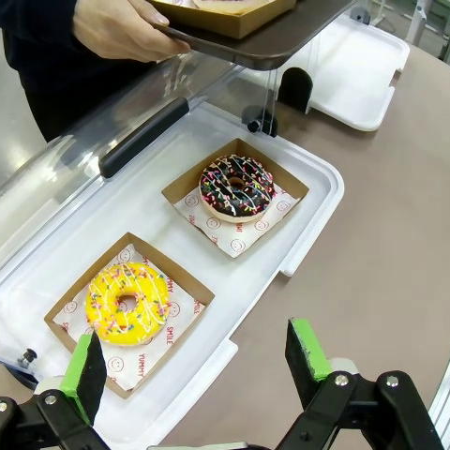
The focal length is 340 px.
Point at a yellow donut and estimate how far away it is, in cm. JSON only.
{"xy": [118, 327], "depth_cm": 33.6}
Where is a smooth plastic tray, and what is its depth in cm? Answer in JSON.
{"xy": [128, 203], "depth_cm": 45.6}
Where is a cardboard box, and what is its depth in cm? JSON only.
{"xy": [171, 269], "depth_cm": 38.0}
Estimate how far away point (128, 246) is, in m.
0.394
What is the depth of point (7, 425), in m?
0.075
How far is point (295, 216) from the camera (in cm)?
41.8
